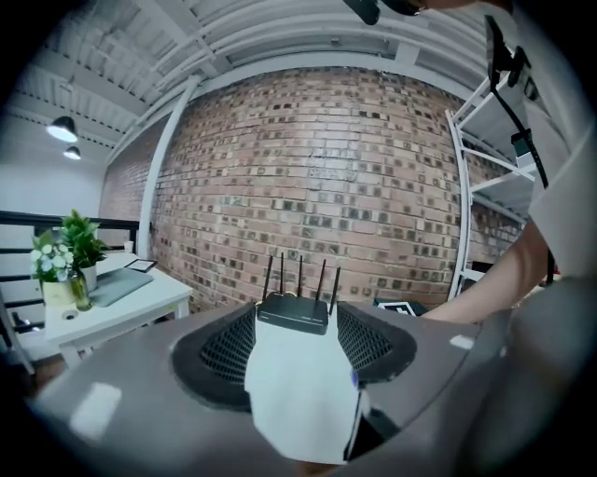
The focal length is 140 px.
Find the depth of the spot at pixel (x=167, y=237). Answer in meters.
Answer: 0.902
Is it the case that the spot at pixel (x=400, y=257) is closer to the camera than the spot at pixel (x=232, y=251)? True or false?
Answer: True
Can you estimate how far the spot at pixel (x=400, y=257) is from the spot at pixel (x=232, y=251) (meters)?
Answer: 0.882
